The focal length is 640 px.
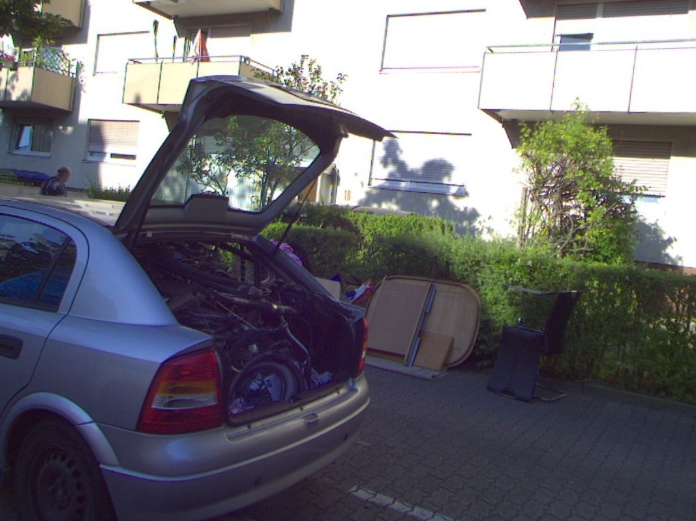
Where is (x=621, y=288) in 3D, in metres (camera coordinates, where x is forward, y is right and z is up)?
(5.98, 2.50, -0.24)

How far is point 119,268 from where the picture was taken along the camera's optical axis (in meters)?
2.62

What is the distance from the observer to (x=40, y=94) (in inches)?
787

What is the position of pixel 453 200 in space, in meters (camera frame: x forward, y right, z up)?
(14.60, 2.36, 1.33)

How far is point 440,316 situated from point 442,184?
8476 millimetres

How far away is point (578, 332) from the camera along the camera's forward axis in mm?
6289

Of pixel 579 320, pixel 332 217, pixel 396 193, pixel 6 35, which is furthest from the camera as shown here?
pixel 396 193

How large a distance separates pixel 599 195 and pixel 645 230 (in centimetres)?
269

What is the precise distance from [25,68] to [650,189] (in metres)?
18.2

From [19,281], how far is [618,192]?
32.0ft

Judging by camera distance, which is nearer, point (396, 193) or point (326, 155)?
point (326, 155)

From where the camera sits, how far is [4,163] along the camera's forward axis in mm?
22958

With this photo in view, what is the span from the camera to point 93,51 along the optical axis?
2062cm

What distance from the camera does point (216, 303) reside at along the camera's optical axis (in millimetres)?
3874

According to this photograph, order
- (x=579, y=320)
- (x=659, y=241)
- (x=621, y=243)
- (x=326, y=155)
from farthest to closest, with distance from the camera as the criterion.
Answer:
1. (x=659, y=241)
2. (x=621, y=243)
3. (x=579, y=320)
4. (x=326, y=155)

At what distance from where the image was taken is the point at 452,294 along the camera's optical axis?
6.83 meters

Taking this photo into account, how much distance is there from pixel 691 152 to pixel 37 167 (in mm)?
19865

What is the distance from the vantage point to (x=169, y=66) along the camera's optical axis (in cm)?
1681

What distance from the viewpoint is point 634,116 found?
12084 mm

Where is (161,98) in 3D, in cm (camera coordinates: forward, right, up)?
(1690, -499, 420)

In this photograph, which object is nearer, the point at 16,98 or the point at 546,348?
the point at 546,348

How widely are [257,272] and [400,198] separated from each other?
12.3 m

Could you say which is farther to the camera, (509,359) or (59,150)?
(59,150)
